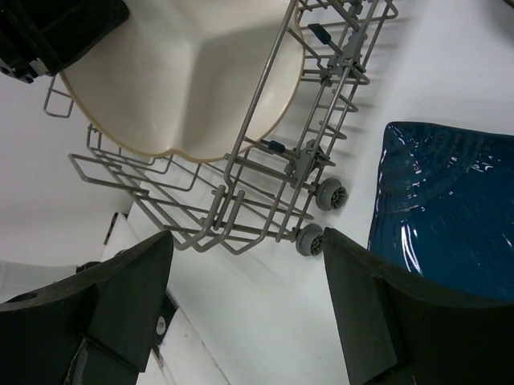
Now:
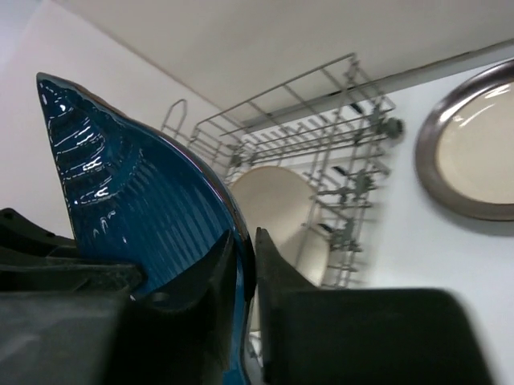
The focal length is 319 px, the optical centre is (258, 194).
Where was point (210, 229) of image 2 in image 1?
moved
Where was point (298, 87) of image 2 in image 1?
out of view
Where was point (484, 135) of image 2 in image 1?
out of view
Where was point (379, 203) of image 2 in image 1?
[407, 19]
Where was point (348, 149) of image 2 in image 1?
out of view
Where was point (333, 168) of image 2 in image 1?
out of view
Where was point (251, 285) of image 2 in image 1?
moved
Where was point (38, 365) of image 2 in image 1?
on the gripper
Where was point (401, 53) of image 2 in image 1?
out of view
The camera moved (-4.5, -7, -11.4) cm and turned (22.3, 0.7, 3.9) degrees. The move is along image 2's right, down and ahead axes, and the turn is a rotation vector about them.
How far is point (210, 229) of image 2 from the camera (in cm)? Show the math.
In image 1: it moved, so can't triangulate
Estimated depth ≈ 17.3 cm
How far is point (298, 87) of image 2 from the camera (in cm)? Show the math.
In image 1: out of view, so can't triangulate
Estimated depth ≈ 70.2 cm
